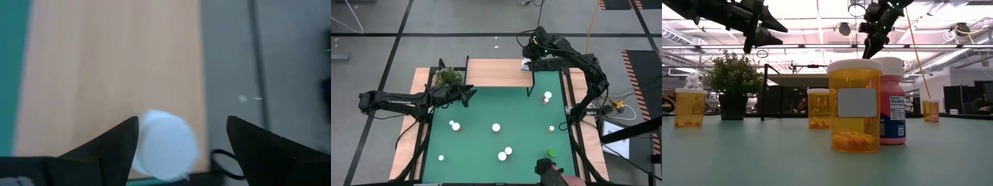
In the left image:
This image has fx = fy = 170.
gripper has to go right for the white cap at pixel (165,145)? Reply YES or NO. NO
